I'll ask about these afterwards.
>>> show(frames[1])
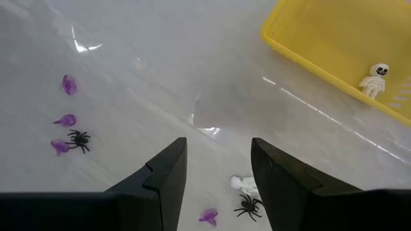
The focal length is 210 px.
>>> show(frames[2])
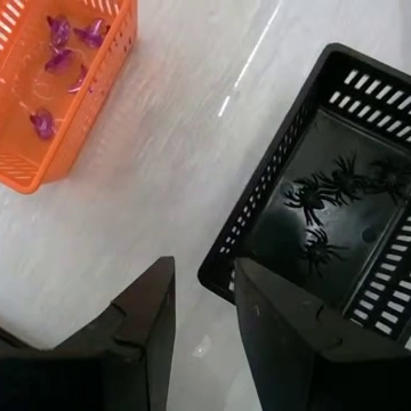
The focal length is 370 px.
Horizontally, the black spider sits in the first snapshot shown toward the left.
